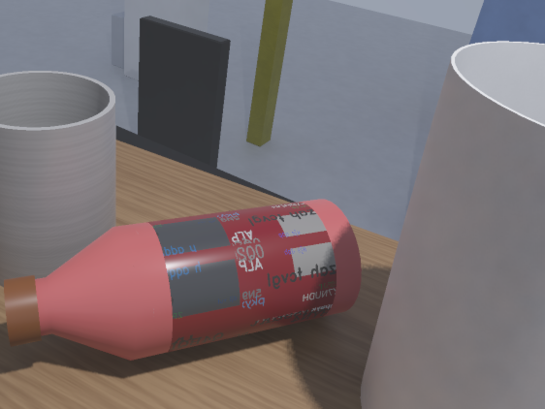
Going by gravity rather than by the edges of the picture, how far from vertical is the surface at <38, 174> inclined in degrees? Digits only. 0
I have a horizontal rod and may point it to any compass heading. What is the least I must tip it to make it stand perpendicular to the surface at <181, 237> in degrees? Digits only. 83
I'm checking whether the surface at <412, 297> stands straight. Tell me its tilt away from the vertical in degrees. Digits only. 3
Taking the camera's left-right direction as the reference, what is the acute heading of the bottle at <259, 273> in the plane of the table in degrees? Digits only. 25
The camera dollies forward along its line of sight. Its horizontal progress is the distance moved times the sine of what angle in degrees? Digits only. 57
